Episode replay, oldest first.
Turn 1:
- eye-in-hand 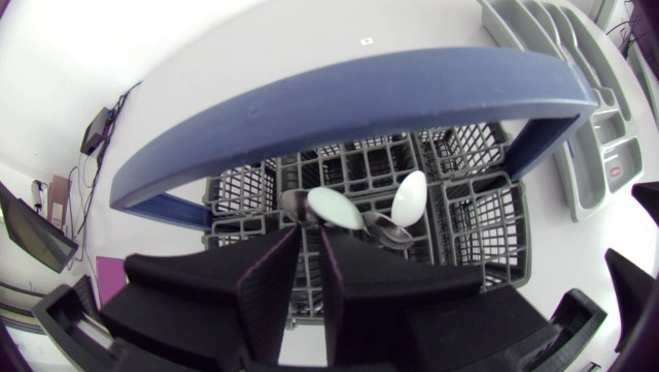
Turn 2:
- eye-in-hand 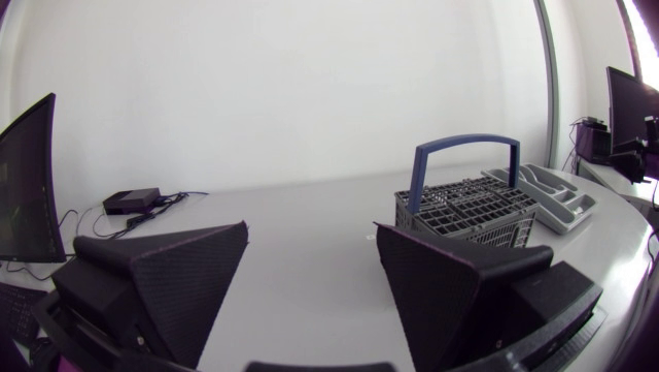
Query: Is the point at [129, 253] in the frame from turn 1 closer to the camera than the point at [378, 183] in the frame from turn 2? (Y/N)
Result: Y
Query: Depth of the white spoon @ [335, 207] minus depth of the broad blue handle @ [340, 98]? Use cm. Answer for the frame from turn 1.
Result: 5 centimeters
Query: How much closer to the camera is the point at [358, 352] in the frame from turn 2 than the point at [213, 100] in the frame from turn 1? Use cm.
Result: 18 centimeters
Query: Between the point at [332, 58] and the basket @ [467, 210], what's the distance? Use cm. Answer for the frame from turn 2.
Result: 64 centimeters
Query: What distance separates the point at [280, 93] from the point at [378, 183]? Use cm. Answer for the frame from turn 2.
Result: 44 centimeters
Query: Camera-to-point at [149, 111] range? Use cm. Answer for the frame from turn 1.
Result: 48 centimeters
